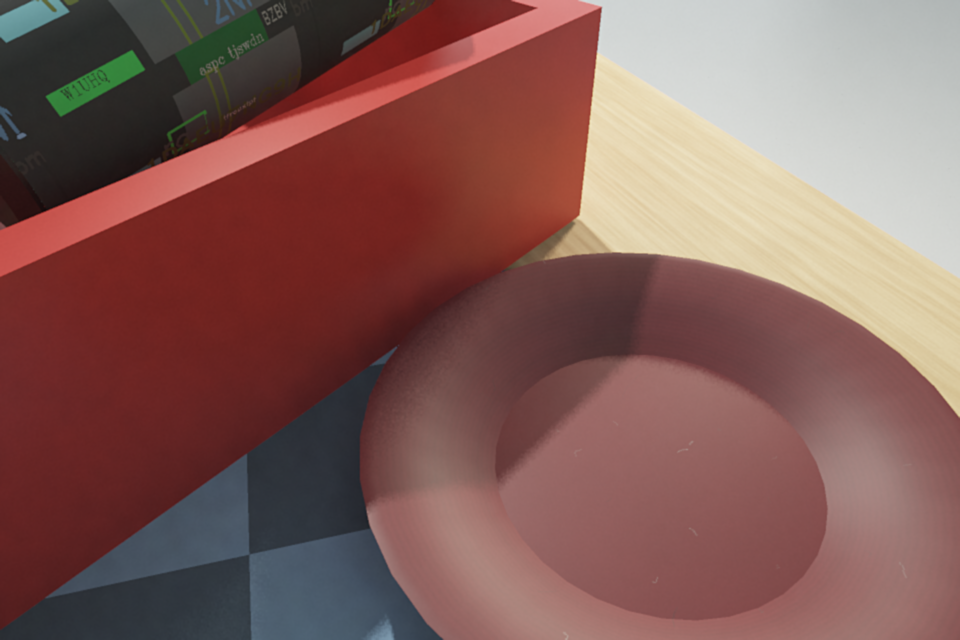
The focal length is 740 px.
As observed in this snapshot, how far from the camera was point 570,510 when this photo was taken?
173 mm

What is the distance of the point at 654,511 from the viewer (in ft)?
0.567

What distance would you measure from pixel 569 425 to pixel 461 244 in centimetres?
6.6

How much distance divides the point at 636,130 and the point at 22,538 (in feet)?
0.902

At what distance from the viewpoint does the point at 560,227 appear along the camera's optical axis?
268 mm

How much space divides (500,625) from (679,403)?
0.084 metres

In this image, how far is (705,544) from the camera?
0.166m

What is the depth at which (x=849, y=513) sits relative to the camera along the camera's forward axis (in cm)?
17.0

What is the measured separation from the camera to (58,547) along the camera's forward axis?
157mm

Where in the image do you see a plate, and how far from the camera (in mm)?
[661,462], 184 mm

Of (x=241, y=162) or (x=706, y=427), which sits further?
(x=706, y=427)

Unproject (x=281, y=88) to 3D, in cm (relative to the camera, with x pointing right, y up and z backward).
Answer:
(-5.0, 5.9, -18.8)

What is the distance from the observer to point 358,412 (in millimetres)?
201

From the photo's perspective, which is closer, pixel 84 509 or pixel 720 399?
pixel 84 509

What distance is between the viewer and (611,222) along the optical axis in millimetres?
275

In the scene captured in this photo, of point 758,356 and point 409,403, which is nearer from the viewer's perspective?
point 409,403

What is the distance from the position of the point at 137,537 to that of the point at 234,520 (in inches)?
0.86

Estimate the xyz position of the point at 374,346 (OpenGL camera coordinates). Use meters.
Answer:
(-0.030, -0.008, -0.213)
